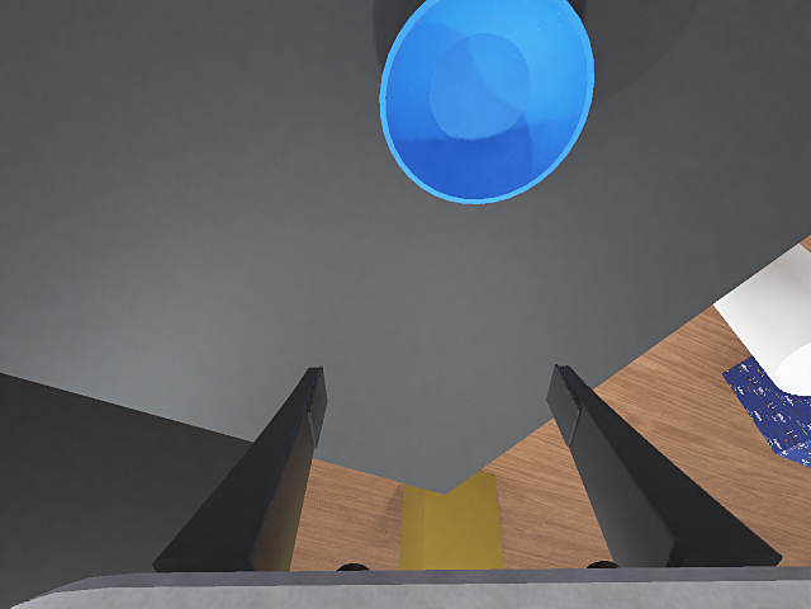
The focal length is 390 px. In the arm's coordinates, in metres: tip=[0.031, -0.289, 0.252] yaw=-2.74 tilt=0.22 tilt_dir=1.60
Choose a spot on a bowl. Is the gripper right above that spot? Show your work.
Bowl: at (485, 95)
Where the gripper would land: (440, 161)
Error right in the picture ≈ 0.023 m
Error up in the picture ≈ 0.035 m
Picture right, in the arm's axes = (cos(yaw), sin(yaw)) = (cos(-2.74), sin(-2.74)) = (-0.920, -0.391)
Picture up, in the arm's axes = (-sin(yaw), cos(yaw)) = (0.391, -0.920)
Move = error right · picture right + error up · picture up = 0.023 · (-0.920, -0.391) + 0.035 · (0.391, -0.920) = (-0.007, -0.041) m
Target = tip + move = (0.031, -0.289) + (-0.007, -0.041) = (0.024, -0.330) m
Distance to move = √((-0.007)² + (-0.041)²) = 0.042 m
Lined up (within 0.02 m)? 0.042 ≥ 0.02, so no
